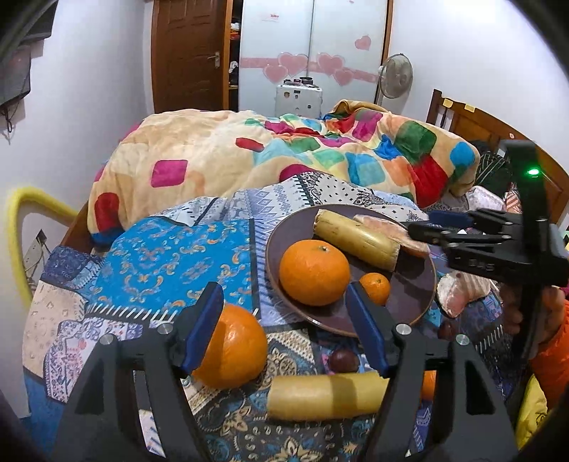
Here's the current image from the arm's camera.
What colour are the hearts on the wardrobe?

The hearts are pink.

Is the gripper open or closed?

Open

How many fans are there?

There is one fan.

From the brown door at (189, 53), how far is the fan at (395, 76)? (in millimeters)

2086 mm

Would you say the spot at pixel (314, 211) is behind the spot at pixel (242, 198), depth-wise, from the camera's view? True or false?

False

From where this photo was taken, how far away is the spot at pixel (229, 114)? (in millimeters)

822 mm

